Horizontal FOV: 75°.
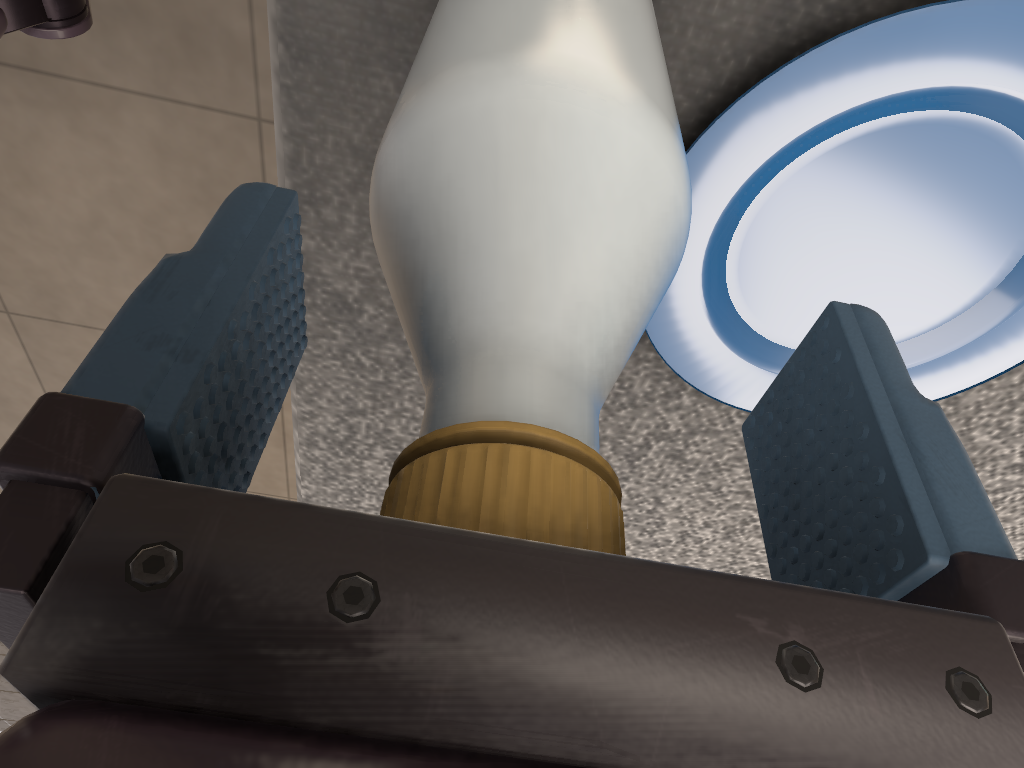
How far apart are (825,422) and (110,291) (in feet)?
5.34

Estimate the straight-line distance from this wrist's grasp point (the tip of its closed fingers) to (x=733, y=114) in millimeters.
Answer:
202

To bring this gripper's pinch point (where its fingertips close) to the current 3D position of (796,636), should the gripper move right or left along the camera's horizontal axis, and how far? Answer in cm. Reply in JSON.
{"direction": "right", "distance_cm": 2.1}

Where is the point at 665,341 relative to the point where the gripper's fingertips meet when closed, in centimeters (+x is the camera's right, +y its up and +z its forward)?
(7.9, 1.2, 24.8)

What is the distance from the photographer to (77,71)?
1.09 metres

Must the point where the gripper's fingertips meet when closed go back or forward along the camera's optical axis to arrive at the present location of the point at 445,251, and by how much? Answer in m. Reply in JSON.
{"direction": "back", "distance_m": 0.020}

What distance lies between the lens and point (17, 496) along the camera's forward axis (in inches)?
2.71

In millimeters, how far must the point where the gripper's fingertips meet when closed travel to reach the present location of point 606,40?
58

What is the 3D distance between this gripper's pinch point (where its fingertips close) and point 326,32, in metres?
0.22

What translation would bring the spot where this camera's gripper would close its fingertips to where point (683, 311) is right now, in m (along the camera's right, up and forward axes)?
(0.086, 0.027, 0.233)

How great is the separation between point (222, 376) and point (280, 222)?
0.03 meters

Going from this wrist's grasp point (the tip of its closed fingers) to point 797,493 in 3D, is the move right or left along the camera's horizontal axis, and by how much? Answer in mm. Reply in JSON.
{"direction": "right", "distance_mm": 44}

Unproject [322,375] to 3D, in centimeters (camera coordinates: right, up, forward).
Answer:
(-12.4, 0.6, 44.0)

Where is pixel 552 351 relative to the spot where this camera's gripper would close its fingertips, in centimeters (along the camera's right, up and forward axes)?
(-0.1, -0.7, -3.0)

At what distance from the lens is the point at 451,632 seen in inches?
2.39

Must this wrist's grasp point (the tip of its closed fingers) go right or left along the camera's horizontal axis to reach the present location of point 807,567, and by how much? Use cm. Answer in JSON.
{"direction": "right", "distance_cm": 4.2}

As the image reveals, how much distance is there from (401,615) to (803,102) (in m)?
0.29

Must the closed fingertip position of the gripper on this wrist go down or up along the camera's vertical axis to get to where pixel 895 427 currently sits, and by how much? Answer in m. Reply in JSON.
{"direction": "down", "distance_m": 0.018}

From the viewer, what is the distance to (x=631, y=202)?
117 mm

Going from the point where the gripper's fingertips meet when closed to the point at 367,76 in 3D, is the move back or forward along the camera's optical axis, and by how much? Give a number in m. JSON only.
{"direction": "forward", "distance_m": 0.165}
